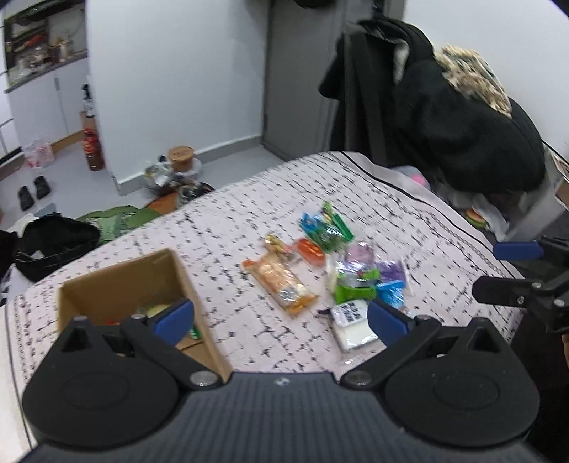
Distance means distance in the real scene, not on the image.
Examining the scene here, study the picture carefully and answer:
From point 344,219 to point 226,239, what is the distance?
19.9 centimetres

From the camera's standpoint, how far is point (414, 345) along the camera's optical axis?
7.2 centimetres

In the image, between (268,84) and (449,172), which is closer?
(449,172)

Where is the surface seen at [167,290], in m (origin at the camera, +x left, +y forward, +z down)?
(0.143, 0.306, 0.065)

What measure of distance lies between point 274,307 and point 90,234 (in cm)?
95.5

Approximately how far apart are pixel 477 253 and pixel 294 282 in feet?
1.166

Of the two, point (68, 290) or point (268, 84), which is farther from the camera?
point (268, 84)

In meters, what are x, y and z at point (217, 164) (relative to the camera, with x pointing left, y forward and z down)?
(0.374, 1.478, -0.429)

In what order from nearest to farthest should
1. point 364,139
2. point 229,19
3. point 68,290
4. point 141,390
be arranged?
point 141,390
point 68,290
point 364,139
point 229,19

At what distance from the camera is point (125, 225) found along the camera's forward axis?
1063mm

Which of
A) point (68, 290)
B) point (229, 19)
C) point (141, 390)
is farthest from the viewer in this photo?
point (229, 19)

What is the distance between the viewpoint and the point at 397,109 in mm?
494

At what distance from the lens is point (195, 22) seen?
0.906 metres

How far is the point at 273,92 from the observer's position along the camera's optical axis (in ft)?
4.477

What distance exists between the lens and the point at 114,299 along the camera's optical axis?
0.895 ft

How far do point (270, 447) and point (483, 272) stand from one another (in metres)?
0.499

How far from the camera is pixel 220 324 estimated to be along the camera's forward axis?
0.322 meters

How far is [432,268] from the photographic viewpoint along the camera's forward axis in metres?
0.373

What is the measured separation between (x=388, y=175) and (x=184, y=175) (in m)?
1.017

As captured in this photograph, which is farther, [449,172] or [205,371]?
[449,172]

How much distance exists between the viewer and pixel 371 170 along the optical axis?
0.571m

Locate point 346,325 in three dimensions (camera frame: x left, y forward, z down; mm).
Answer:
(-77, 296, 104)

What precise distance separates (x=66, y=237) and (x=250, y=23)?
1.348 meters
